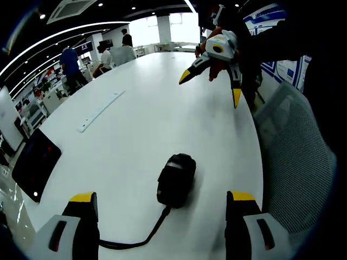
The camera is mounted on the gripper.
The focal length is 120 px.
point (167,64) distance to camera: 85 centimeters.
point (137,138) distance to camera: 30 centimeters.
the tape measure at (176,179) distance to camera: 14 centimeters.
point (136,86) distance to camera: 55 centimeters.
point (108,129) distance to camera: 34 centimeters.
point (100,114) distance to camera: 41 centimeters.
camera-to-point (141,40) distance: 417 centimeters.
